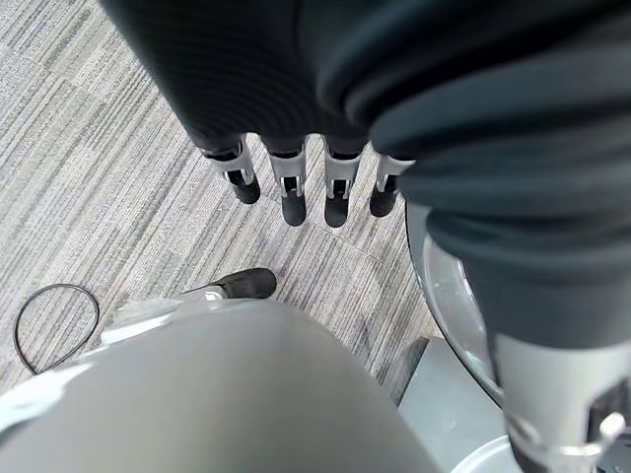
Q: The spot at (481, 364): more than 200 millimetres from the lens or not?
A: yes
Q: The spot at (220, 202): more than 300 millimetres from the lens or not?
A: yes
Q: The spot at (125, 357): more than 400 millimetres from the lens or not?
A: no
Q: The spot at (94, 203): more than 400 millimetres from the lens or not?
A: yes
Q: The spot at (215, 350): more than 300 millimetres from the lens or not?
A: no
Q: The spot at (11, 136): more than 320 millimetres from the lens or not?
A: yes
